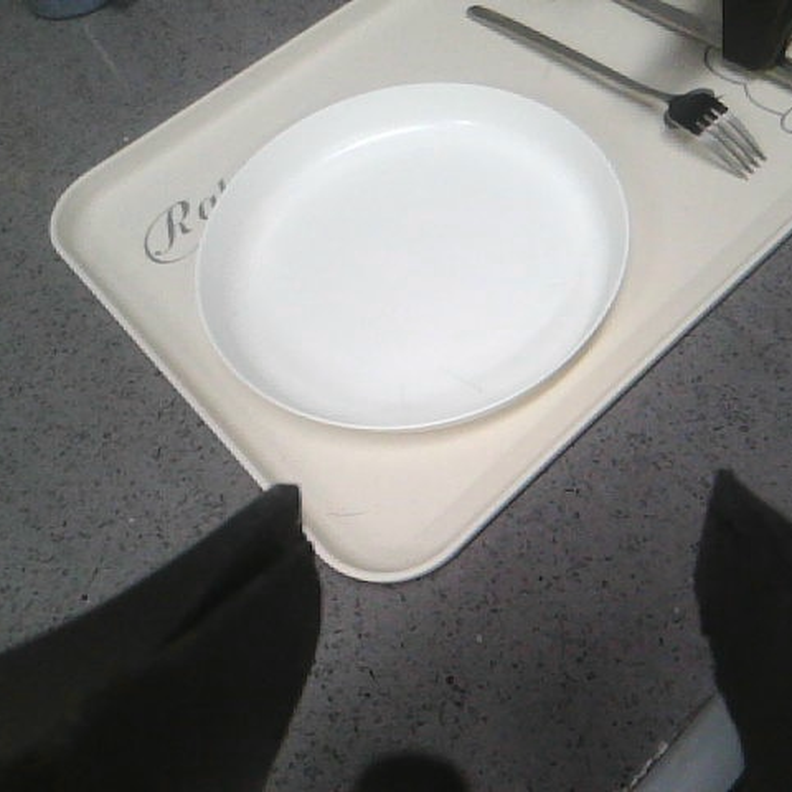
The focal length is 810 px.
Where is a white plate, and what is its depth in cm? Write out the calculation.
Pixel: (411, 256)
Edges: (198, 257), (624, 257)
Size in pixels = 624 - 198 = 426 px
Real size: about 18.6 cm
Distance = focal length * real size / size in pixels = 810 * 18.6 / 426 = 35.4 cm
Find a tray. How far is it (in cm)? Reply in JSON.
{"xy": [393, 502], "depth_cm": 30.5}
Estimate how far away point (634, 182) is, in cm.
37.5
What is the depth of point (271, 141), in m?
0.39
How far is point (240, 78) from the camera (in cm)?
42.4
